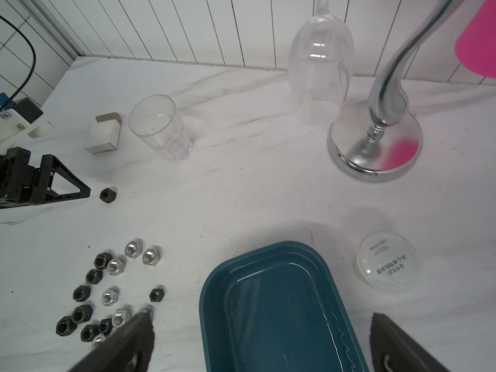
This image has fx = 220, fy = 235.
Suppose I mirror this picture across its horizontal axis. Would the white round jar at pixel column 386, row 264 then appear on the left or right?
Right.
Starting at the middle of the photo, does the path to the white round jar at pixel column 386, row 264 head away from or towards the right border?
Towards.
